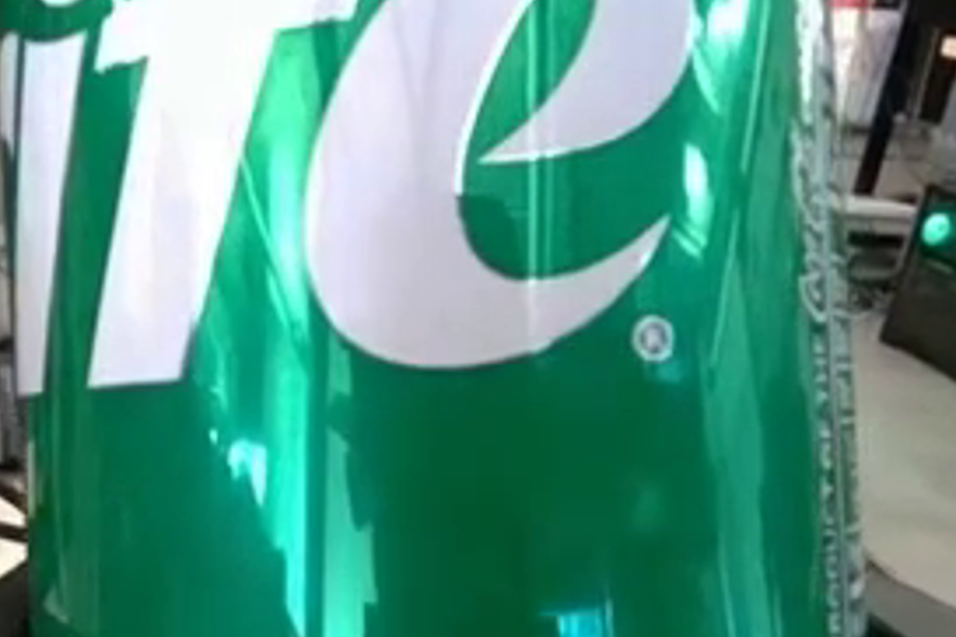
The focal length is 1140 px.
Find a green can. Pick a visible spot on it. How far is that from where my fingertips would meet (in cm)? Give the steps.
Where the fingertips would meet: pixel (438, 621), depth ≈ 10.9 cm
Green can: pixel (418, 96), depth ≈ 6.9 cm
Forward = object depth - fingertip depth = 6.9 - 10.9 = -4.0 cm
Right of the fingertips ≈ -0.5 cm
Down from the fingertips ≈ -3.9 cm
Total distance = √(forward² + right² + down²) = √((-4.0)² + (-0.5)² + (-3.9)²) = 5.6 cm
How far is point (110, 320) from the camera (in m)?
0.076
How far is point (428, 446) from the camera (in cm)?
7.0
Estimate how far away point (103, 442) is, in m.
0.077
